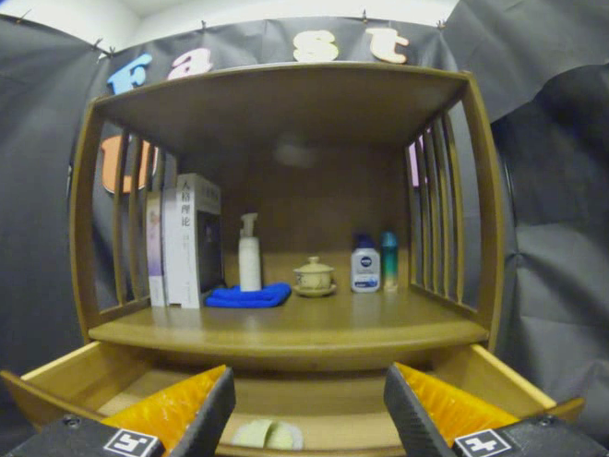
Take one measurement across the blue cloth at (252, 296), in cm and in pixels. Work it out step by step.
Actual size ≈ 15.8 cm
Edge pixels: (205, 301), (290, 293)
Size in pixels = √((290 − 205)² + (301 − 293)²) = 85 px
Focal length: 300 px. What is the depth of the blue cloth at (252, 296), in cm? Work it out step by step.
Depth = focal length × actual size / size in pixels = 300 × 15.8 / 85 = 55.8 cm
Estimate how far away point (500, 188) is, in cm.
29.1
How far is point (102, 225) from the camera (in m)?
1.017
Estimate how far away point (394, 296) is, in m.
0.565
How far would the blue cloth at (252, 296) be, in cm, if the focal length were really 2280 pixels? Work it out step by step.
Depth = focal length × actual size / size in pixels = 2280 × 15.8 / 85 = 423.8 cm
